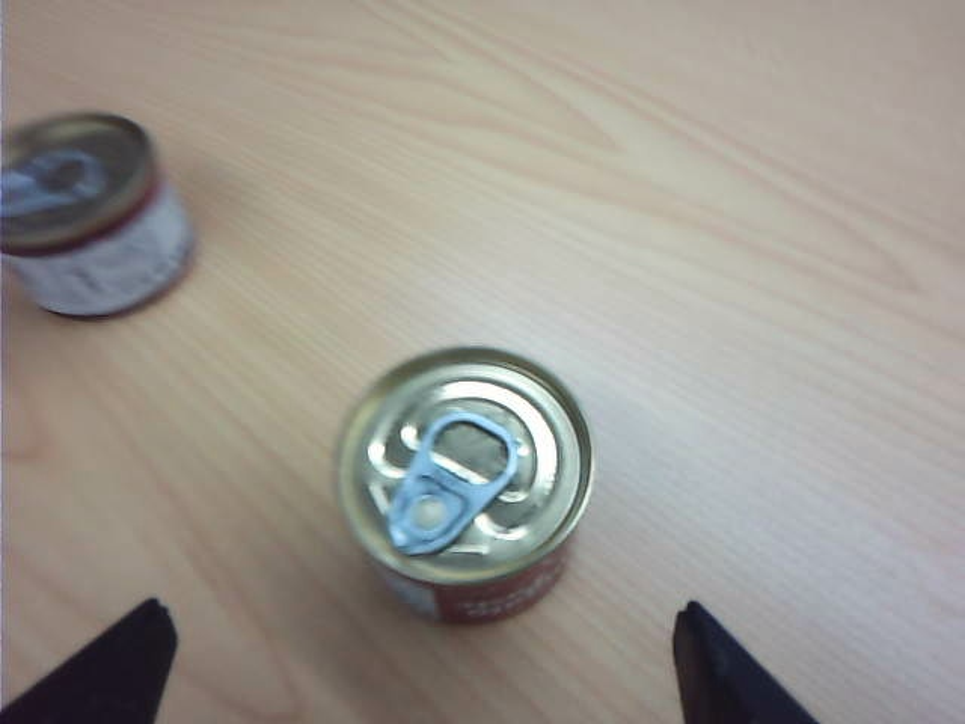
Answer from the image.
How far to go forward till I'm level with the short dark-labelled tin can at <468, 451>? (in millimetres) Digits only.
55
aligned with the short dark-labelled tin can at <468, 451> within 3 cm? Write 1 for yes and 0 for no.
1
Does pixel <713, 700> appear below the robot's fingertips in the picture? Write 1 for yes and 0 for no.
1
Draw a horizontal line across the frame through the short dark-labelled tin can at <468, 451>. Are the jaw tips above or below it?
below
